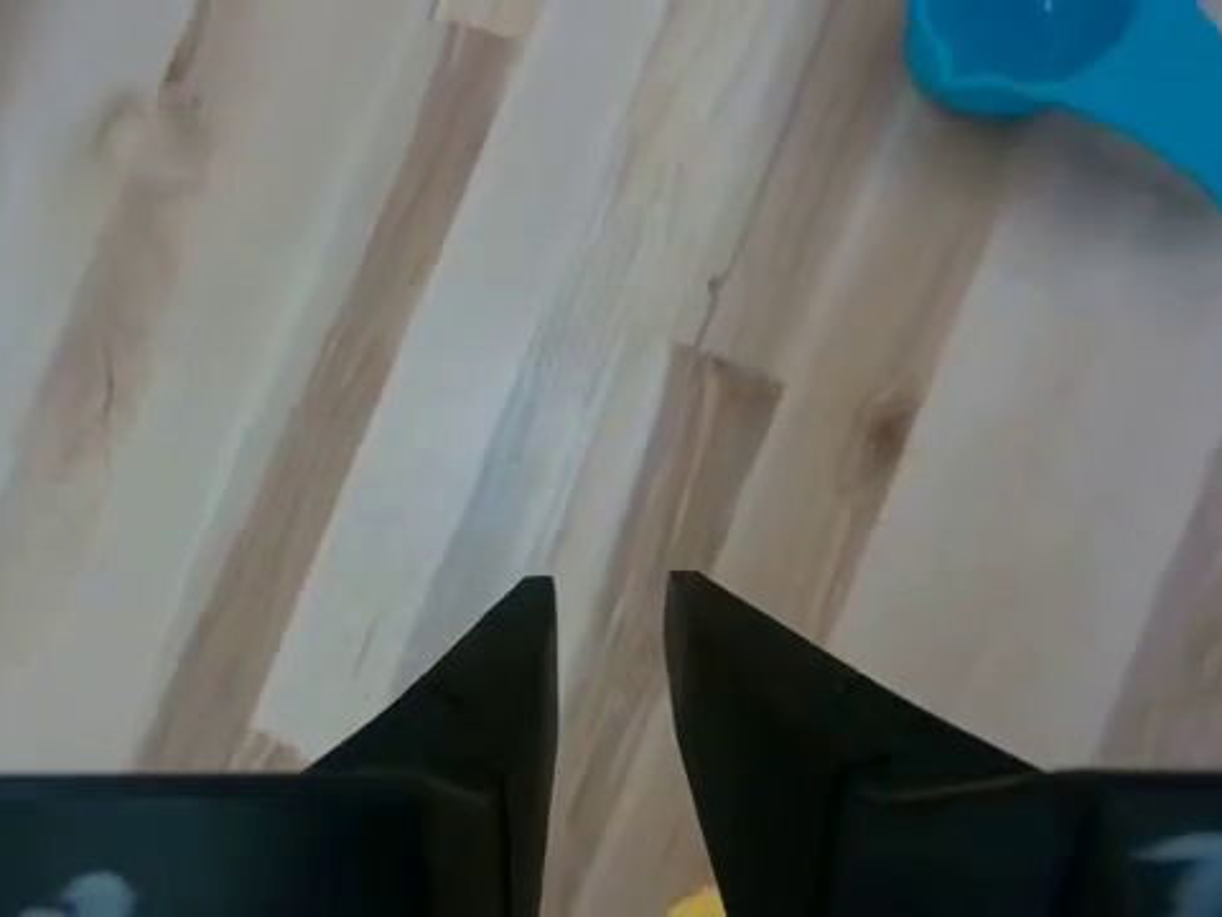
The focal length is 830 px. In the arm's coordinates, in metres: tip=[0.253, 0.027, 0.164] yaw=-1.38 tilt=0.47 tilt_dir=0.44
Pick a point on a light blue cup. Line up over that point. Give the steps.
Light blue cup: pixel (1126, 62)
Where the gripper would land: (627, 579)
Gap right in the image ≈ 0.148 m
Gap up in the image ≈ 0.151 m
Image right, in the arm's axes = (cos(yaw), sin(yaw)) = (cos(-1.38), sin(-1.38)) = (0.190, -0.982)
Image up, in the arm's axes = (-sin(yaw), cos(yaw)) = (0.982, 0.190)
Move = gap right * image right + gap up * image up = 0.148 * (0.190, -0.982) + 0.151 * (0.982, 0.190) = (0.176, -0.117) m
Target = tip + move = (0.253, 0.027) + (0.176, -0.117) = (0.429, -0.090) m
Distance to move = sqrt(0.176^2 + (-0.117)^2) = 0.211 m
Lined up to begin with (within 0.02 m)? 0.211 >= 0.02, so no
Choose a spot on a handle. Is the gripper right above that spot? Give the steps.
Handle: pixel (1172, 87)
Where the gripper would land: (627, 579)
Gap right in the image ≈ 0.161 m
Gap up in the image ≈ 0.142 m
Image right, in the arm's axes = (cos(yaw), sin(yaw)) = (cos(-1.38), sin(-1.38)) = (0.190, -0.982)
Image up, in the arm's axes = (-sin(yaw), cos(yaw)) = (0.982, 0.190)
Move = gap right * image right + gap up * image up = 0.161 * (0.190, -0.982) + 0.142 * (0.982, 0.190) = (0.170, -0.131) m
Target = tip + move = (0.253, 0.027) + (0.170, -0.131) = (0.423, -0.104) m
Distance to move = sqrt(0.170^2 + (-0.131)^2) = 0.215 m
Lined up (within 0.02 m)? 0.215 >= 0.02, so no
